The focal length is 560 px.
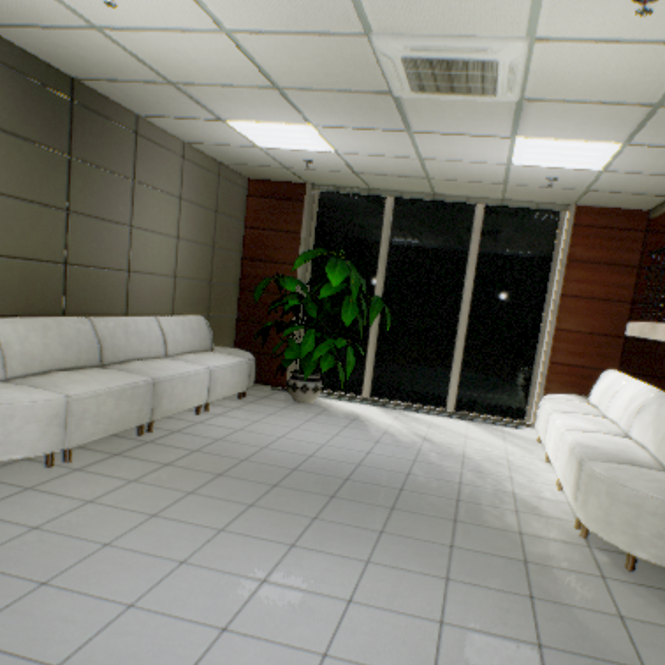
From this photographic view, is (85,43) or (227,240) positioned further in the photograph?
(227,240)

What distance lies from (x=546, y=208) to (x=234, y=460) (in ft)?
19.1

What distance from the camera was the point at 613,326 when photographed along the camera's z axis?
803 centimetres

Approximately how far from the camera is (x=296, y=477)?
4.90 metres

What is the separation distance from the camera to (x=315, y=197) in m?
9.30

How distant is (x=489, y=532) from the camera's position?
161 inches

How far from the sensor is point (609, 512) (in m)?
3.76

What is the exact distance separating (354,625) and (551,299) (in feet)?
22.0

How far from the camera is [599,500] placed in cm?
387

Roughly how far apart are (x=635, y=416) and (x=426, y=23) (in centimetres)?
388

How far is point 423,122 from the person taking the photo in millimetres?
5405

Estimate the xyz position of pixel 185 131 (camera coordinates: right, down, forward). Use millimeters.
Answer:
(-1687, -2296, 6902)

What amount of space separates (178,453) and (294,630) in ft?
9.62

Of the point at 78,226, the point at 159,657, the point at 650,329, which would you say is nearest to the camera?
the point at 159,657

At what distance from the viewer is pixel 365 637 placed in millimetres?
2611

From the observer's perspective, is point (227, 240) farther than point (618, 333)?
Yes

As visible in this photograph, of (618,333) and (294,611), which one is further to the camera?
(618,333)

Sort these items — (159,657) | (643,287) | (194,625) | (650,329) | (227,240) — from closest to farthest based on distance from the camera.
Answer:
(159,657)
(194,625)
(650,329)
(643,287)
(227,240)

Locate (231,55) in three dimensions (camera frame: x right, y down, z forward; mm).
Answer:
(-740, -2037, 4473)

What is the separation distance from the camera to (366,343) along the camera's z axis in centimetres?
916

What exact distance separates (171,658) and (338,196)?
7778 mm

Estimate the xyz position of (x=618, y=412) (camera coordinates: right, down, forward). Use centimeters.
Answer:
(304, 87, 578)

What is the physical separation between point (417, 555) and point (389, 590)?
546mm
